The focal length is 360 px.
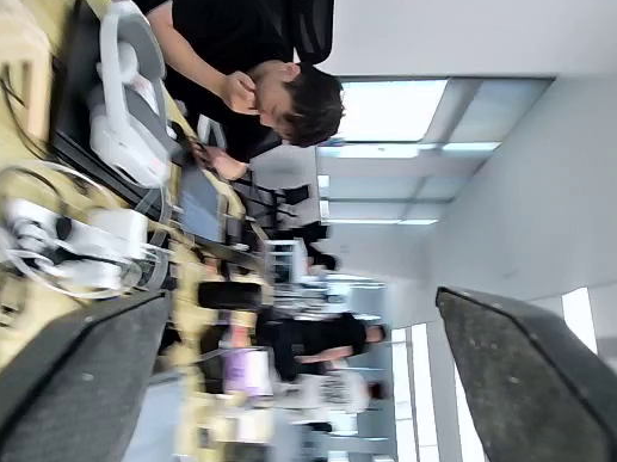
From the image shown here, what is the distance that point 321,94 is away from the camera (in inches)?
40.83

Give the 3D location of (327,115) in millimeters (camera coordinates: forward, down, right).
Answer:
(1046, -315, 52)

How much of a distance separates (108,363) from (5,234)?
1.743 ft

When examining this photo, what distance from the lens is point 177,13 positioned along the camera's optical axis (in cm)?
101.7

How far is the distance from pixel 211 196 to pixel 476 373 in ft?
4.137

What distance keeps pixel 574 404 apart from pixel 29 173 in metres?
0.650

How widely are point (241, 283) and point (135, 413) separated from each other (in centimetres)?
108.6

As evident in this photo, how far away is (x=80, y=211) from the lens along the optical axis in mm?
615

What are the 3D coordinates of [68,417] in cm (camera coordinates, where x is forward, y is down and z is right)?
(5.8, 3.2, -4.1)

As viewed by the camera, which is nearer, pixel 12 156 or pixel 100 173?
pixel 12 156

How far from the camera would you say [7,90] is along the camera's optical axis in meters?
0.501

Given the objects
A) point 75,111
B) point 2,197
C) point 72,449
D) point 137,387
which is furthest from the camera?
point 75,111

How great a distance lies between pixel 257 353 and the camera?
3.766 ft

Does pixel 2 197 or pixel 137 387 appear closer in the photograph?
pixel 137 387

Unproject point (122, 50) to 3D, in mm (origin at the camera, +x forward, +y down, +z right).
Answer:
(668, -310, -324)

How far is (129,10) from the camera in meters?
0.660

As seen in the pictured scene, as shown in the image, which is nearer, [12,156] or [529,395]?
[529,395]

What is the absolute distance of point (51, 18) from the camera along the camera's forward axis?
59.0 cm

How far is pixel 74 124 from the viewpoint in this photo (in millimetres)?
596

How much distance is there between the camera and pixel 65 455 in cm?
5.7

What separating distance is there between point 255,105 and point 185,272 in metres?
0.516

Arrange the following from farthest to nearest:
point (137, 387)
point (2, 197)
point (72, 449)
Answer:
point (2, 197), point (137, 387), point (72, 449)

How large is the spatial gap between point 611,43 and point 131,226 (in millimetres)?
2000
